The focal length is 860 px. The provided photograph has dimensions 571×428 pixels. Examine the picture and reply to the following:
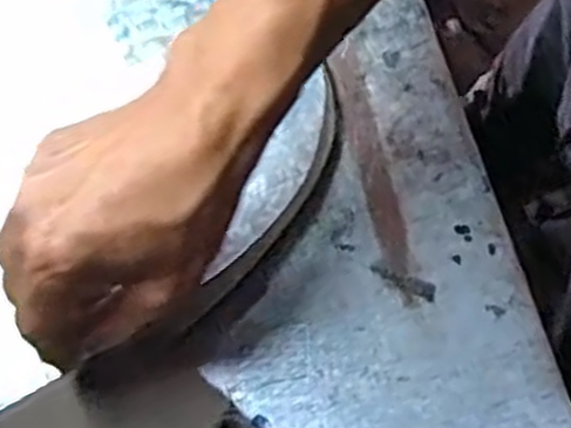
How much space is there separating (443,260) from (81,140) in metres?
0.18

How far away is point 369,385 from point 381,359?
0.043 ft

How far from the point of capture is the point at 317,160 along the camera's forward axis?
0.43 metres

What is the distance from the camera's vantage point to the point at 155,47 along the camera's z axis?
0.45m

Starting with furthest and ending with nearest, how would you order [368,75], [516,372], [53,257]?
[368,75]
[516,372]
[53,257]

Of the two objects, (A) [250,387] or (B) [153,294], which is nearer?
(B) [153,294]

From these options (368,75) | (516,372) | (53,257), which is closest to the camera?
(53,257)

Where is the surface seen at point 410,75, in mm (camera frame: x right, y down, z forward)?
(65, -72, 446)

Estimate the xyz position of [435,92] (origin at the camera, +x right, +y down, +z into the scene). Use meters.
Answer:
(0.077, -0.063, 0.442)

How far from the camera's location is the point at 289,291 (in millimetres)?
413

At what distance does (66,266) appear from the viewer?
12.35 inches

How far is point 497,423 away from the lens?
381 mm

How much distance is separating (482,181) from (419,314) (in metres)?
0.07

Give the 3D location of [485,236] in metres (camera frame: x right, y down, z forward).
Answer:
(0.096, 0.011, 0.416)

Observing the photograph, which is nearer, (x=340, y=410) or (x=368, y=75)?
(x=340, y=410)

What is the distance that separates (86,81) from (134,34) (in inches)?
1.46

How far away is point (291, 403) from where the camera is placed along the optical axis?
0.39 meters

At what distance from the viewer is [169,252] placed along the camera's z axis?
1.075ft

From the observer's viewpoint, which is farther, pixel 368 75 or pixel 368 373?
pixel 368 75

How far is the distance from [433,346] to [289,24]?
0.555 feet

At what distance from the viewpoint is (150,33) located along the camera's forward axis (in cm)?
45.7

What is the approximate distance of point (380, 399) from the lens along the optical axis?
39.1 centimetres

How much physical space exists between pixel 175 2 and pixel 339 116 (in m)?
0.11
